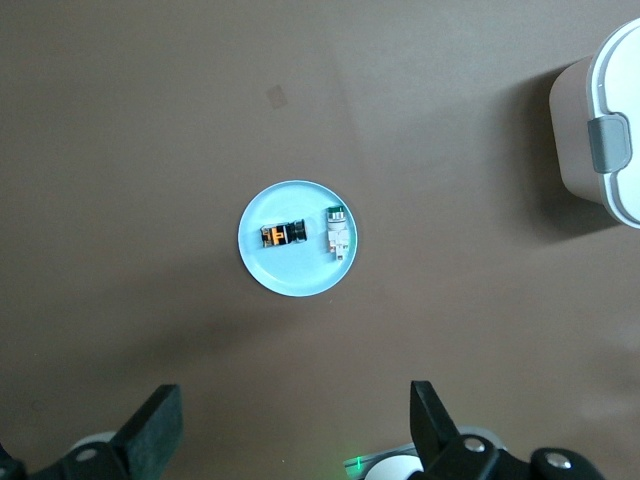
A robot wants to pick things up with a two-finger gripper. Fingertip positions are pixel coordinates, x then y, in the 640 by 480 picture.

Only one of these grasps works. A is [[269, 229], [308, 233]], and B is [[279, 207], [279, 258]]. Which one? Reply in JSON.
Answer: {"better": "B", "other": "finger_hits_object"}

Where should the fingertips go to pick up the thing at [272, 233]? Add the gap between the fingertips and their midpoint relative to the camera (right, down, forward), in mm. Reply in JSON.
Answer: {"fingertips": [[283, 215], [286, 248]], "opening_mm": 51, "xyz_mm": [-59, -19, 602]}

